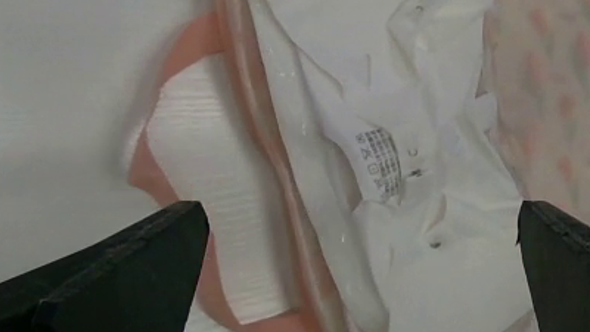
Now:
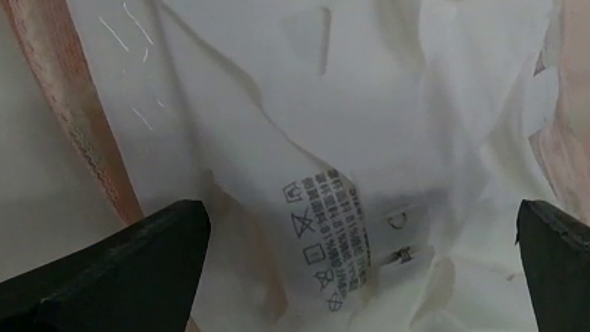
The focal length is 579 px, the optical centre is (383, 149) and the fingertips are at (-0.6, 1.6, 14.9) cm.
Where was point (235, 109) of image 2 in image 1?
[332, 99]
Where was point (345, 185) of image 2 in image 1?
[386, 135]
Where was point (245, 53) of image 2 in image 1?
[337, 72]
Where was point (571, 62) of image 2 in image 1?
[503, 91]
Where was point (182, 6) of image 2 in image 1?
[309, 50]
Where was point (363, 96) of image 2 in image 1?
[392, 96]
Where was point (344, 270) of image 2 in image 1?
[388, 180]
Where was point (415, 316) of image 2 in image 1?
[426, 229]
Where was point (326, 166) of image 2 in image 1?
[375, 126]
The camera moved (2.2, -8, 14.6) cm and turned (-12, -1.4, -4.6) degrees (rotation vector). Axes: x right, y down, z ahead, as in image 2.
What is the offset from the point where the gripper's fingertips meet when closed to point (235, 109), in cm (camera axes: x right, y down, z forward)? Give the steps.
In image 1: (332, 99)
Lens distortion: small
With the camera's turn undone = (332, 99) rotated by (12, 1.4, 4.6) degrees = (354, -31)
Disparity in y = -31 - 109 = -140 px
Pixels from centre = -31 - 149 = -180 px
Depth = (focal length × move down - pixels from centre × move ahead) / disparity = (579 × (-8) - (-180) × 14.6) / (-140) = (-4632 - (-2628)) / (-140) = -2004 / (-140) = 14.3 cm
Right of the camera = (x - centre x) × depth / focal length = (235 - 383) × 14.3 / 579 = -3.7 cm
Down from the camera = (y - centre y) × depth / focal length = (109 - 149) × 14.3 / 579 = -1.0 cm
Offset = (right, down, depth) - fingertips = (-3.7, -1.0, 14.3) - (-0.6, 1.6, 14.9) = (-3.1, -2.6, -0.6) cm
Between the fingers? no
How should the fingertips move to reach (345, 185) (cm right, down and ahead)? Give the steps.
In image 1: (386, 135)
Lens distortion: small
With the camera's turn undone = (386, 135) rotated by (12, 1.4, 4.6) degrees = (407, 12)
Disparity in y = 12 - 185 = -173 px
Pixels from centre = 12 - 149 = -137 px
Depth = (focal length × move down - pixels from centre × move ahead) / disparity = (579 × (-8) - (-137) × 14.6) / (-173) = (-4632 - (-2000.2)) / (-173) = -2631.8 / (-173) = 15.2 cm
Right of the camera = (x - centre x) × depth / focal length = (345 - 383) × 15.2 / 579 = -1.0 cm
Down from the camera = (y - centre y) × depth / focal length = (185 - 149) × 15.2 / 579 = 0.9 cm
Offset = (right, down, depth) - fingertips = (-1.0, 0.9, 15.2) - (-0.6, 1.6, 14.9) = (-0.4, -0.7, 0.3) cm
Between the fingers? maybe
